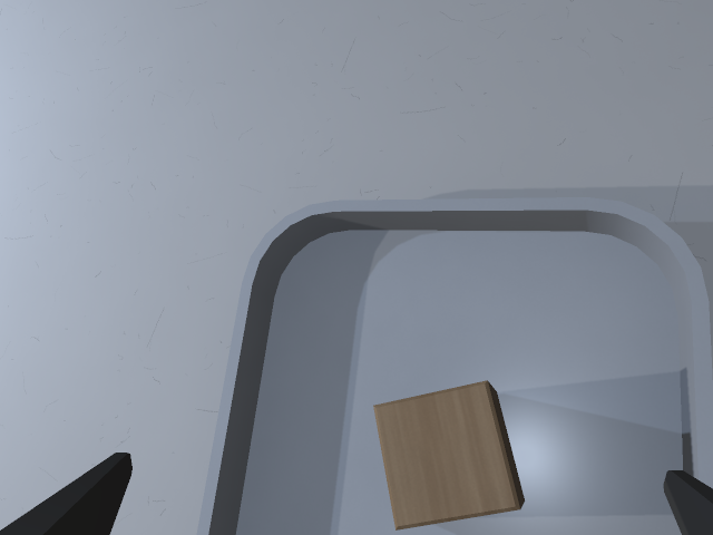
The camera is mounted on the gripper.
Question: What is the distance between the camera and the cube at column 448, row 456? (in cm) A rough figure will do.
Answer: That's 19 cm.

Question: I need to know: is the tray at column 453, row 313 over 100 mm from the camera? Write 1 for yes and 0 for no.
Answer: 1

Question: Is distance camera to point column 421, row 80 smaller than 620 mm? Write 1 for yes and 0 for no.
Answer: 1

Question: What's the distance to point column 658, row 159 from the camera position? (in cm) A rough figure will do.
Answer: Around 25 cm.

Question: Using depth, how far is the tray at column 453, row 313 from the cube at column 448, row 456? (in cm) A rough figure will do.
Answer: roughly 7 cm

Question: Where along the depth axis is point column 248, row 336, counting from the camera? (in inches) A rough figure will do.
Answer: Its depth is about 10 in.

